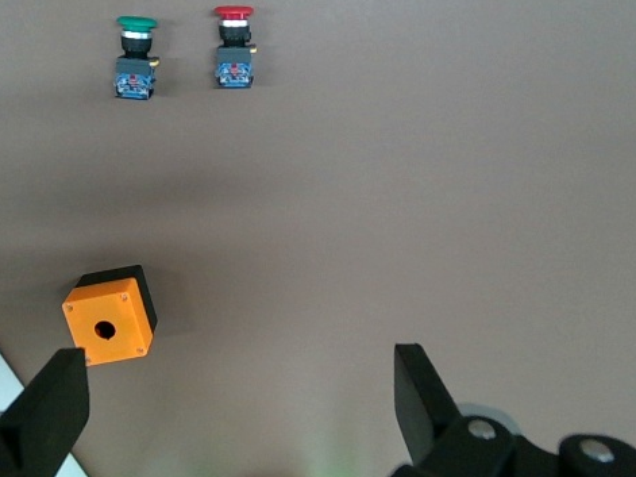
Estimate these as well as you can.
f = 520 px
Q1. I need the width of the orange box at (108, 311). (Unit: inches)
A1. about 3.5 inches

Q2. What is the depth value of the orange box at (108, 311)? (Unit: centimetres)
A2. about 53.9 centimetres

